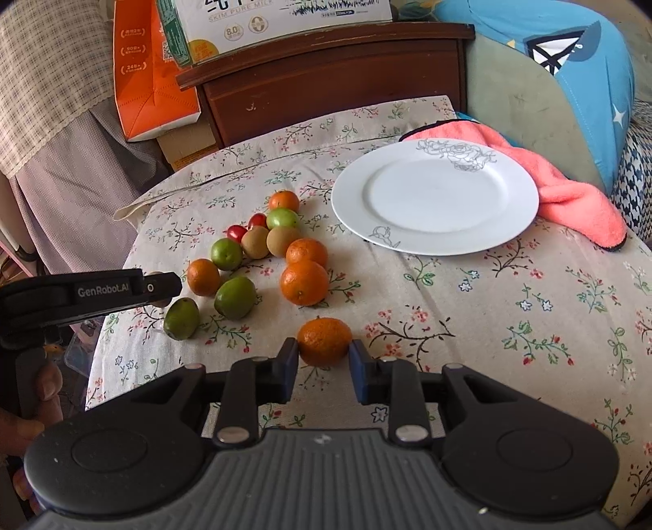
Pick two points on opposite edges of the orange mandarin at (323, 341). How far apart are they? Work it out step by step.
True size ≈ 2.5 cm
Endpoints: (317, 367), (329, 317)
Apparent size = √((329 - 317)² + (367 - 317)²) = 51 px
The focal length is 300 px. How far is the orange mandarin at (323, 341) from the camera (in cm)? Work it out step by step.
Depth = focal length × true size / apparent size = 300 × 2.5 / 51 = 14.7 cm
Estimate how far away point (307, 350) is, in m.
0.140
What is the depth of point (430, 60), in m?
0.397
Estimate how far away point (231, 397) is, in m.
0.072
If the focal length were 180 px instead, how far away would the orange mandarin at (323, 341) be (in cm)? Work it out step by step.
Depth = focal length × true size / apparent size = 180 × 2.5 / 51 = 8.8 cm
